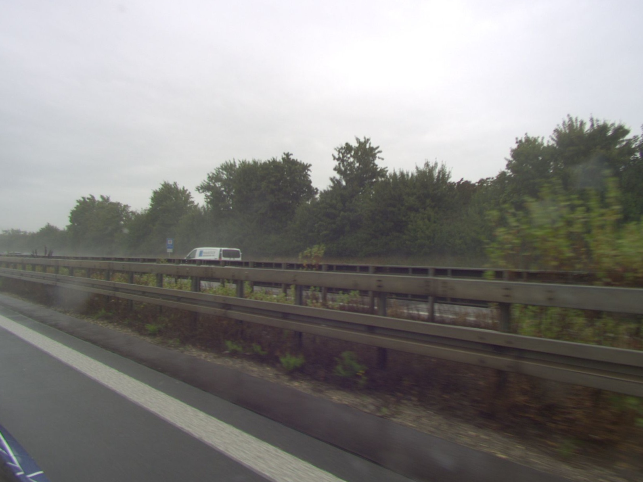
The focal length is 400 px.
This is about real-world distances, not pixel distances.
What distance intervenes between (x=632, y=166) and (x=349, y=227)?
20608mm

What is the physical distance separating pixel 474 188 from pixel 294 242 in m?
17.3

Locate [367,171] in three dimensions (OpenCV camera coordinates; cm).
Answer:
(431, -639, 3798)

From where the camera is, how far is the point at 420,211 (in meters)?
31.8

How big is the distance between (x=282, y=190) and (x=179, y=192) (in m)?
25.6

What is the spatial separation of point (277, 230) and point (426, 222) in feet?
59.2

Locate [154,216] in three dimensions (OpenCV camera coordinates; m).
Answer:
(-24.46, -3.45, 58.87)

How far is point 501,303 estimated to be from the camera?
3.67 m

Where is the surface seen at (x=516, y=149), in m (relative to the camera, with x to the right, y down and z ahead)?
(13.17, -5.99, 27.21)

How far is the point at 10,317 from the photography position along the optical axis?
8.90 m

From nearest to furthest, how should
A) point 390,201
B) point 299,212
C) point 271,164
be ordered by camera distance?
point 390,201 < point 299,212 < point 271,164

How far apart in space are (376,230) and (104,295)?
2671 centimetres

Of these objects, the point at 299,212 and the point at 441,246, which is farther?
the point at 299,212

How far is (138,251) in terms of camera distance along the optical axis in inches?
2504

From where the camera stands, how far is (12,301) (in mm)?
11929

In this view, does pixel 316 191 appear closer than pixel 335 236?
No

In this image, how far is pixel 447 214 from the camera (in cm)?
3198

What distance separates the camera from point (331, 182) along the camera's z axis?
3846cm

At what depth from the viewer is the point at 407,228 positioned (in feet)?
106

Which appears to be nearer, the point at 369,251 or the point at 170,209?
the point at 369,251

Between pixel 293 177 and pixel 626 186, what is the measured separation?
28861mm

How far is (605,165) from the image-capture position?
2335cm

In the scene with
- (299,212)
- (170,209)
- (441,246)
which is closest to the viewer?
(441,246)
